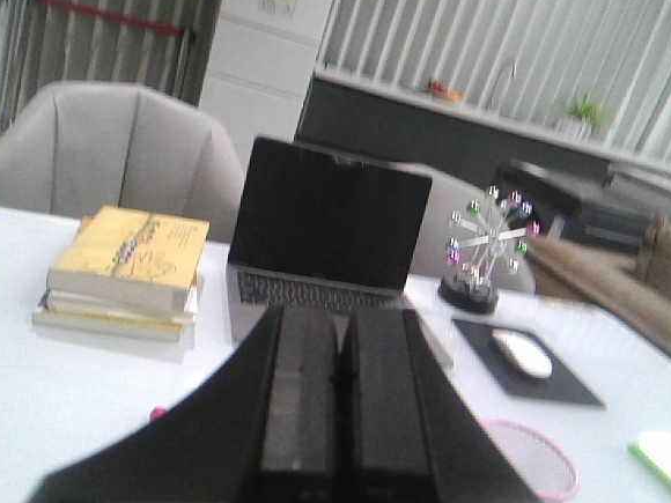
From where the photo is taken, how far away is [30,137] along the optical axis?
100.6 centimetres

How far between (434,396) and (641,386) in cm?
96.1

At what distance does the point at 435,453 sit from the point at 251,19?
3338mm

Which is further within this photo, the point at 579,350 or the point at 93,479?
the point at 579,350

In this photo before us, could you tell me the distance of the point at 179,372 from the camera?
61.2 cm

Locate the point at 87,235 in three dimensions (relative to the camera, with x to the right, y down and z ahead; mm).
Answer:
(-304, -20, 704)

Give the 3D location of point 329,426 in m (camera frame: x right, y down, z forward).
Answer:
(-0.001, 0.025, 0.082)

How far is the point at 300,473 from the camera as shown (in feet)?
0.237

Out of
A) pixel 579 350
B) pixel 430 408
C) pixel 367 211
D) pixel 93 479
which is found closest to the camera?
pixel 93 479

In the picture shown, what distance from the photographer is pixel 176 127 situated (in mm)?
1156

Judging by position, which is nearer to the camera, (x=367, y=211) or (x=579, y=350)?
(x=367, y=211)

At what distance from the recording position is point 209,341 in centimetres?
68.1

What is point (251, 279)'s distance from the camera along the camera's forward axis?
0.837 metres

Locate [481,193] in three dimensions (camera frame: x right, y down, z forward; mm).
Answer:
(333, -132, 1284)

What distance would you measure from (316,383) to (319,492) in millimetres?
21

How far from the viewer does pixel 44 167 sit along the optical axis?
1043 millimetres

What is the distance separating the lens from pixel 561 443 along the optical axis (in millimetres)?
702

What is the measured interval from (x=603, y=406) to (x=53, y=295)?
0.725 meters

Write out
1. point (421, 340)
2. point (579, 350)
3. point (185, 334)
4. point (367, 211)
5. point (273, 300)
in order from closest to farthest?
point (421, 340)
point (185, 334)
point (273, 300)
point (367, 211)
point (579, 350)

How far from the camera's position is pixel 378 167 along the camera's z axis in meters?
0.888

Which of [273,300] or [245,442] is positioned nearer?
[245,442]

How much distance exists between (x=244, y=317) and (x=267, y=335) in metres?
0.638

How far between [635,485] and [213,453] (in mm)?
739
